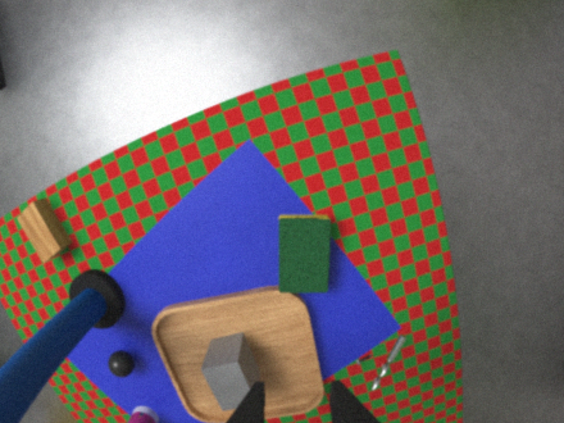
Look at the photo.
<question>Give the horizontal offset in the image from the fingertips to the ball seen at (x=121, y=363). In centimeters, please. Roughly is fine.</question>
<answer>My estimate is 24 cm to the left.</answer>
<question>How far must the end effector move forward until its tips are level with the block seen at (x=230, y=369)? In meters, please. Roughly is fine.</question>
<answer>0.21 m ahead.</answer>
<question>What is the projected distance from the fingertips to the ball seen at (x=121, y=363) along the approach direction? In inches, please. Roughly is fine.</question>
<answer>10 in from the fingertips.</answer>
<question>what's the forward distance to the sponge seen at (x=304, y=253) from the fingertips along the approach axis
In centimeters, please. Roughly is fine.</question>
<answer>Something like 25 cm.</answer>
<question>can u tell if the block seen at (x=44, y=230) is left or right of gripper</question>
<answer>That's left.</answer>
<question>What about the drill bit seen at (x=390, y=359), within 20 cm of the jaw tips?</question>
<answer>No.</answer>
